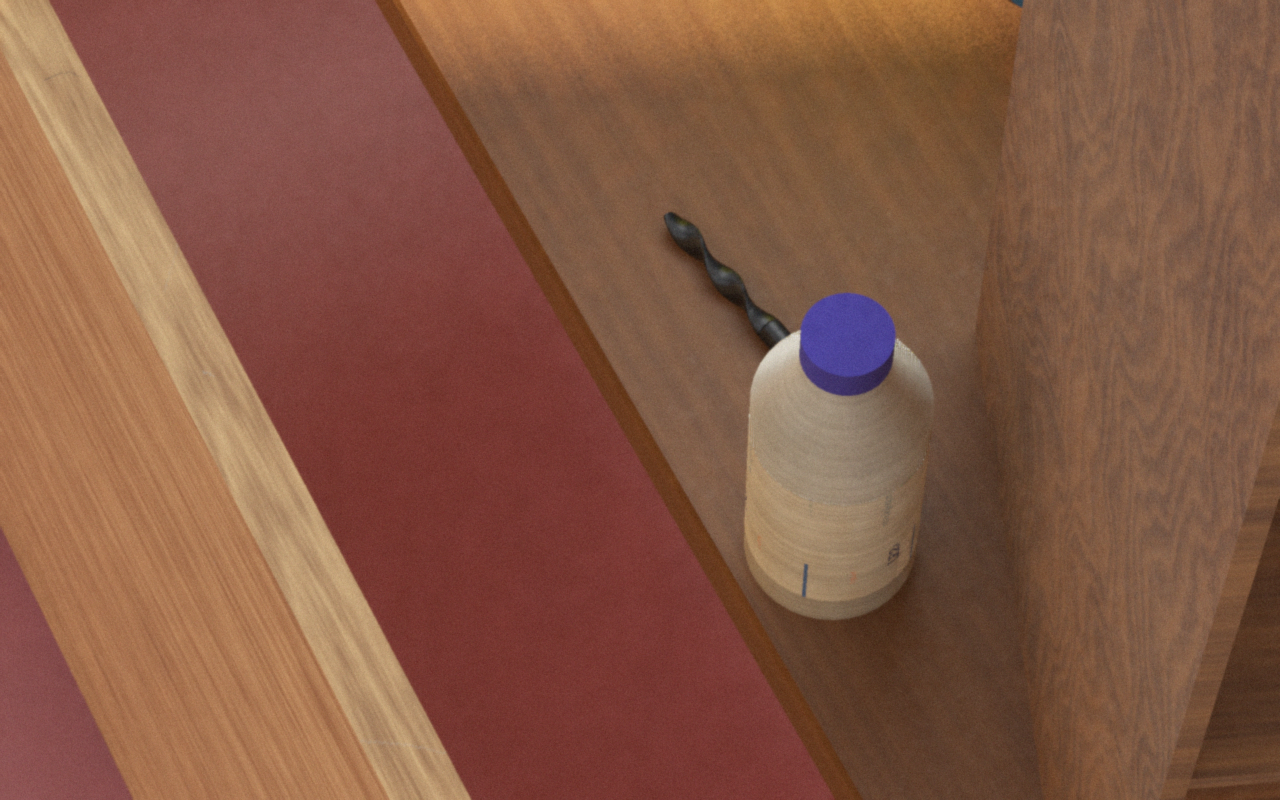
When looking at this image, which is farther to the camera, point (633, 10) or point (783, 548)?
point (633, 10)

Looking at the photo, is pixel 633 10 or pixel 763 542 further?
pixel 633 10

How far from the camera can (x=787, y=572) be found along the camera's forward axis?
4.311ft

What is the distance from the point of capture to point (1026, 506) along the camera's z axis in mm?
1290

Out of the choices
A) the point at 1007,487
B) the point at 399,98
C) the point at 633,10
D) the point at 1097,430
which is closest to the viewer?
the point at 1097,430

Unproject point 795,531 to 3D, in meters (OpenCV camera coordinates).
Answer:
(0.051, 0.043, 1.284)

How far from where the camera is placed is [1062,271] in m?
1.167

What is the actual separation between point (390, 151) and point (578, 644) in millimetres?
368

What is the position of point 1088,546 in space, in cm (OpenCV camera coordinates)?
(13.4, 4.4, 115.8)

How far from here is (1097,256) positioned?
1098mm

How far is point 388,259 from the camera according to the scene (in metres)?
2.457

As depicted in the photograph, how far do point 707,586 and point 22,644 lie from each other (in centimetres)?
41.3

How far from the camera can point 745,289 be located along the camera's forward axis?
1.388m

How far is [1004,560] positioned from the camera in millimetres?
1347

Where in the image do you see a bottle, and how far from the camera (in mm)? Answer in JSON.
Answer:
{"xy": [837, 461], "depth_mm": 1241}

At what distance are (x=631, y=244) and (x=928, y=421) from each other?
0.192 m

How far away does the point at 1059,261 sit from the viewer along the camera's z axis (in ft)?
3.844

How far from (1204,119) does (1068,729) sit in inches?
14.00
